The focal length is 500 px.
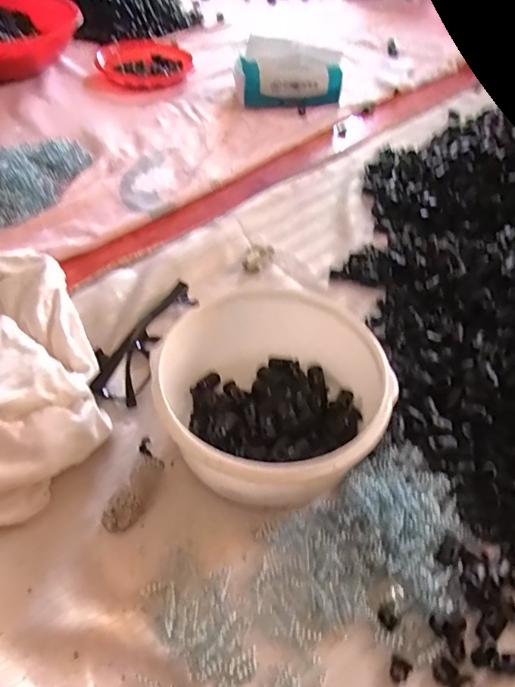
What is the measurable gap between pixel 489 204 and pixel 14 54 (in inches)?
30.04

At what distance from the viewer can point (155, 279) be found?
19.08 inches

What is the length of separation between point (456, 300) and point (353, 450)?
0.22 m

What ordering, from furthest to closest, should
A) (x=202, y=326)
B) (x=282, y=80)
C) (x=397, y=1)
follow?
(x=397, y=1) > (x=282, y=80) > (x=202, y=326)

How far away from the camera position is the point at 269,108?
2.488ft

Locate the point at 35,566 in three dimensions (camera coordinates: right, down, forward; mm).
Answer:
(-144, 144, 325)

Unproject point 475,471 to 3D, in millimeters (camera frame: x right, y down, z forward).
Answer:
(155, 91, 356)

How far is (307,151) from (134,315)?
1.284ft

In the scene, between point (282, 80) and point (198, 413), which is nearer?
point (198, 413)

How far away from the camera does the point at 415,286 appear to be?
48.5cm

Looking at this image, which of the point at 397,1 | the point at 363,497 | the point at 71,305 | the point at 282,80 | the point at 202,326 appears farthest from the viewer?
the point at 397,1

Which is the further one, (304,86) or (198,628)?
(304,86)

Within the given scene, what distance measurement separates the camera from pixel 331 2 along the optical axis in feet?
3.87

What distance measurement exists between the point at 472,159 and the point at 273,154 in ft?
0.83

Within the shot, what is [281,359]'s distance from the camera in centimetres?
42.7

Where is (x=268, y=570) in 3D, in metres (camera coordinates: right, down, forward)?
(0.007, 0.146, 0.324)

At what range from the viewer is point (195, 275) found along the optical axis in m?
0.50

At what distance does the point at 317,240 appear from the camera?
561 millimetres

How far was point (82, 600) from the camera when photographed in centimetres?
31.3

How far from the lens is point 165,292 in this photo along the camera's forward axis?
1.512 ft

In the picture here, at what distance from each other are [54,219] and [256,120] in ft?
1.10

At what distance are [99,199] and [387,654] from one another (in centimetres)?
54.0
